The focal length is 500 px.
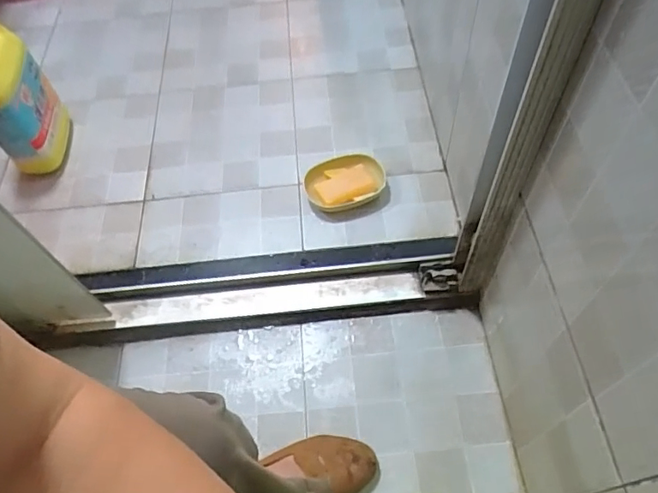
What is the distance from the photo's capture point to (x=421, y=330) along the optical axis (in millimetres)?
814

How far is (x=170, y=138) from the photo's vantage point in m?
1.074

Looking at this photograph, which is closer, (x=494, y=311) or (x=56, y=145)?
(x=494, y=311)

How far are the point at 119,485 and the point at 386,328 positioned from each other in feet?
1.981

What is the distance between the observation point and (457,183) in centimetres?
93.3

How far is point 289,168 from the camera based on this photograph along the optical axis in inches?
38.70

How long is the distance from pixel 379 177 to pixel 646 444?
61.8cm

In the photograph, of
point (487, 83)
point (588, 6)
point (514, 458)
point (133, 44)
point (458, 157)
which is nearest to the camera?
point (588, 6)

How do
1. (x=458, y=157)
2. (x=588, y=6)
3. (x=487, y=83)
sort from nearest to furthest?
(x=588, y=6), (x=487, y=83), (x=458, y=157)

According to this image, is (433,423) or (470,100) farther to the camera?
(470,100)

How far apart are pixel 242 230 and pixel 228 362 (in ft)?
0.796

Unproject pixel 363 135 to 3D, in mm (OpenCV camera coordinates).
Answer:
(70, -223, 1011)

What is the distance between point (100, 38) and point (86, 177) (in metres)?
0.449

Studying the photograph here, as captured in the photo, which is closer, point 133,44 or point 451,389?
point 451,389

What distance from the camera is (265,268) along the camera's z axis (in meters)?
0.871

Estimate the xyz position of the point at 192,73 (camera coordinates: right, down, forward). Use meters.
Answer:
(-0.321, -0.408, 1.182)

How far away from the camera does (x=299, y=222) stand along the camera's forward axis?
3.005ft

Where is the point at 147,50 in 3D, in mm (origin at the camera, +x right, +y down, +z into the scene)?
(-417, -453, 1159)

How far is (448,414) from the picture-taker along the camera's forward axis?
0.747m

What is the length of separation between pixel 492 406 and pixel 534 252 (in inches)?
11.14

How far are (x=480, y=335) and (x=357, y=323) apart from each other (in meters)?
0.196

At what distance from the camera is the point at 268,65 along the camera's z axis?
3.727 feet

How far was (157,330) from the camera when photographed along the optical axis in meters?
0.835
